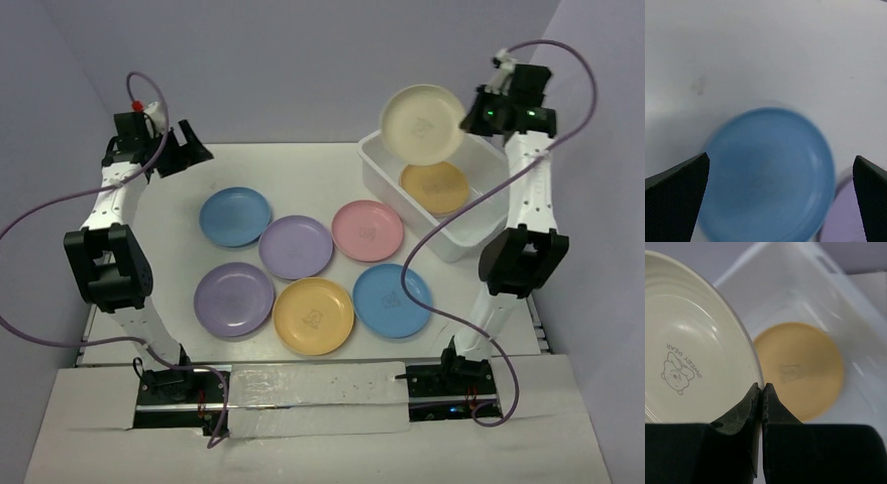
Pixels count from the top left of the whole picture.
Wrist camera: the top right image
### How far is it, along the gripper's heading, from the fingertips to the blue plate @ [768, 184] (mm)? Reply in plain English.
Looking down the gripper's axis, the fingertips are behind the blue plate @ [768, 184] by 77 millimeters.

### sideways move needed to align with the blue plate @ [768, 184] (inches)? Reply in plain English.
Centering the tool tip on the blue plate @ [768, 184] calls for a sideways translation of 0.9 inches left.

